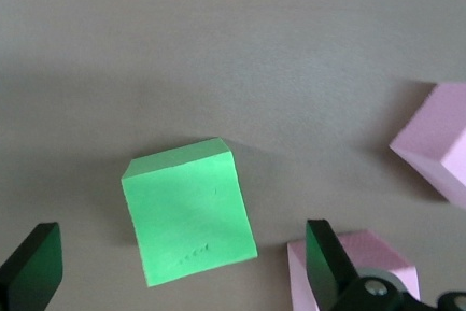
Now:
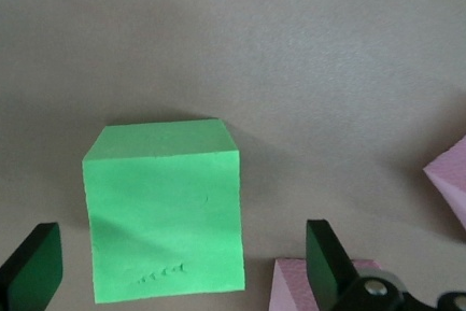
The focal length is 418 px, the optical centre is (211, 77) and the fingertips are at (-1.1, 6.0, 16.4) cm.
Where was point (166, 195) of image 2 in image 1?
[184, 194]
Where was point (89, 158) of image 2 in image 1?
[125, 177]
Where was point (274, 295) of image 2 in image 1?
[292, 271]
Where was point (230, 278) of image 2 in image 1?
[245, 249]
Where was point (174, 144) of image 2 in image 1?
[185, 157]
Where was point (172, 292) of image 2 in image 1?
[204, 268]
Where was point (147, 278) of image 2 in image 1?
[183, 260]
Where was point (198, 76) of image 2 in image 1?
[196, 108]
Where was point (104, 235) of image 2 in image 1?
[146, 232]
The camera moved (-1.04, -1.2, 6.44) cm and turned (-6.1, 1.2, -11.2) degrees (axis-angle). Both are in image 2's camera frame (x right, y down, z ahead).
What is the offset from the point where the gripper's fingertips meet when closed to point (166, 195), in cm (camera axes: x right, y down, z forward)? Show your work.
Same point in image 1: (184, 194)
Lens distortion: small
Corrected for the turn = (184, 194) rotated by (6.1, -1.2, 11.2) degrees = (158, 140)
Parallax in y = 140 - 195 = -55 px
Pixels from centre = 140 - 77 = 63 px
Depth = (focal length * move down - pixels from centre * move ahead) / parallax = (418 * (-1.2) - 63 * 6.44) / (-55) = (-501.6 - 405.72) / (-55) = -907.32 / (-55) = 16.5 cm
Right of the camera = (x - centre x) * depth / focal length = (166 - 211) * 16.5 / 418 = -1.8 cm
Down from the camera = (y - centre y) * depth / focal length = (195 - 77) * 16.5 / 418 = 4.7 cm
From the fingertips = (right, down, depth) - fingertips = (-1.8, 4.7, 16.5) - (-1.1, 6.0, 16.4) = (-0.7, -1.3, 0.1) cm
If I closed now, would that point be between the fingertips? maybe
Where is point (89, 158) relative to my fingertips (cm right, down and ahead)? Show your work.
Same point in image 1: (125, 177)
Lens distortion: small
Corrected for the turn = (125, 177) rotated by (6.1, -1.2, 11.2) degrees = (104, 113)
Parallax in y = 113 - 158 = -45 px
Pixels from centre = 113 - 77 = 36 px
Depth = (focal length * move down - pixels from centre * move ahead) / parallax = (418 * (-1.2) - 36 * 6.44) / (-45) = (-501.6 - 231.84) / (-45) = -733.44 / (-45) = 16.3 cm
Right of the camera = (x - centre x) * depth / focal length = (89 - 211) * 16.3 / 418 = -4.8 cm
Down from the camera = (y - centre y) * depth / focal length = (158 - 77) * 16.3 / 418 = 3.2 cm
From the fingertips = (right, down, depth) - fingertips = (-4.8, 3.2, 16.3) - (-1.1, 6.0, 16.4) = (-3.7, -2.8, -0.1) cm
If I closed now, would that point be between the fingertips? no
